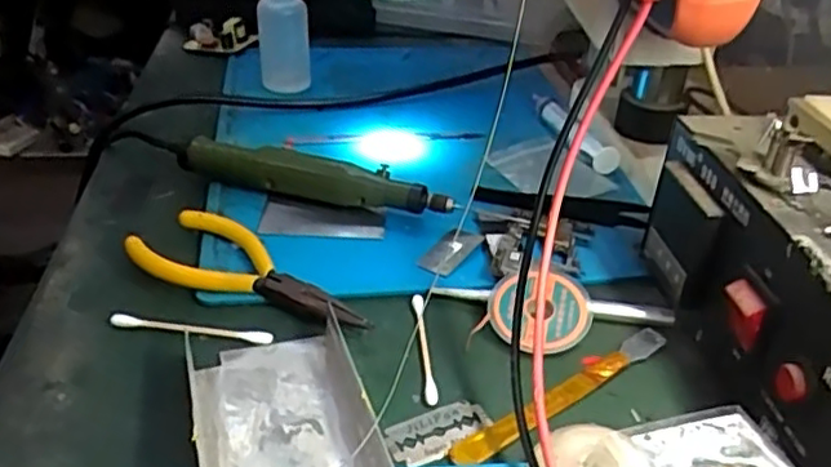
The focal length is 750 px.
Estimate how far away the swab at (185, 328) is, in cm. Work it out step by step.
Edges: (108, 319), (274, 338)
Actual size parallel to the image plane ~ 7.3 cm
Size in pixels = sqrt((274 - 108)**2 + (338 - 319)**2) = 167 px
Distance = focal length * actual size / size in pixels = 750 * 7.3 / 167 = 32.8 cm
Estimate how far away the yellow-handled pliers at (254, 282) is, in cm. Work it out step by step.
Edges: (129, 258), (367, 321)
Actual size parallel to the image plane ~ 11.6 cm
Size in pixels = sqrt((367 - 129)**2 + (321 - 258)**2) = 246 px
Distance = focal length * actual size / size in pixels = 750 * 11.6 / 246 = 35.4 cm
